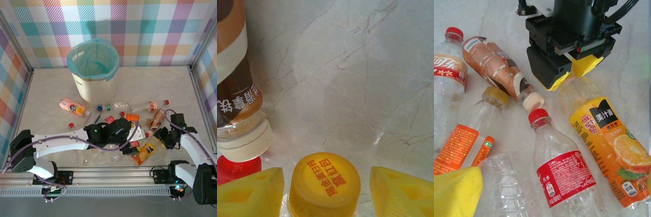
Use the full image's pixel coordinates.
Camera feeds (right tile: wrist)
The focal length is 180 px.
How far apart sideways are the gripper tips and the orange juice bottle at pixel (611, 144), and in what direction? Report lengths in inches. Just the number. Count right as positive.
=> 2.1
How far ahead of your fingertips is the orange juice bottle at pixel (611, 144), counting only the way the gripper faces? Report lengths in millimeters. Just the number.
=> 94
